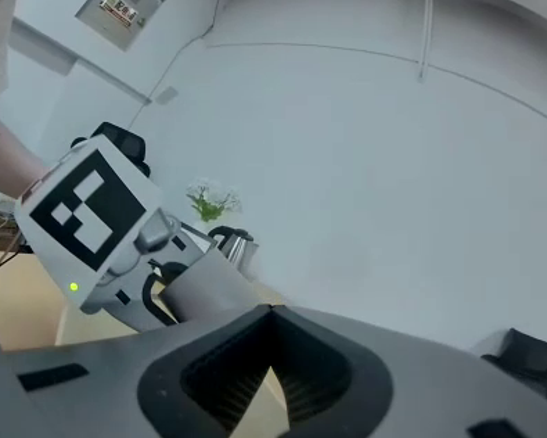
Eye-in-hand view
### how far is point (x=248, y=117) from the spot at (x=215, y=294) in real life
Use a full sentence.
The distance from the spot at (x=215, y=294) to point (x=248, y=117) is 121.1 centimetres.

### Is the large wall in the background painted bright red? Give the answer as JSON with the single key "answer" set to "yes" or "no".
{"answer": "no"}

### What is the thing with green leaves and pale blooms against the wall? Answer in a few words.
A bunch of white flowers

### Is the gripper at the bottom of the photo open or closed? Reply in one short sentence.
The gripper looks open, with a gap between its fingers.

